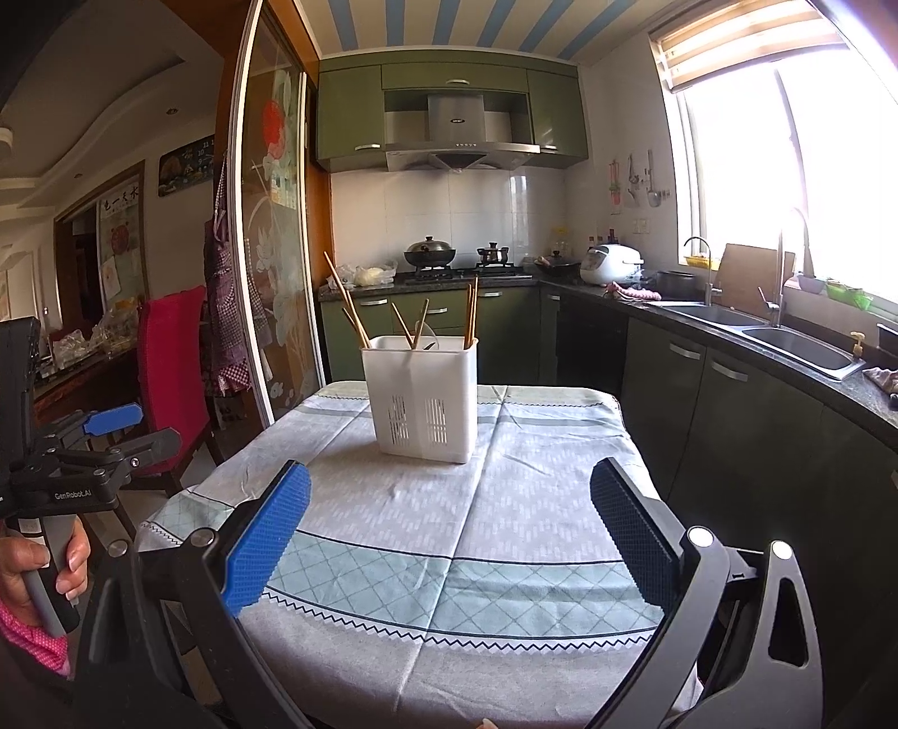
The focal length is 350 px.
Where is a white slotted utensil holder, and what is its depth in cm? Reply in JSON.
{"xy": [422, 397], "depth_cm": 42.5}
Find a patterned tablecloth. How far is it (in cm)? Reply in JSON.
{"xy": [477, 505], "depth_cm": 36.8}
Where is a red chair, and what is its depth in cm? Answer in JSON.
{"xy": [169, 365], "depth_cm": 88.5}
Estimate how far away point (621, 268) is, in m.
1.50
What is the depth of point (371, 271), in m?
2.03
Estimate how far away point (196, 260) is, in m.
2.13
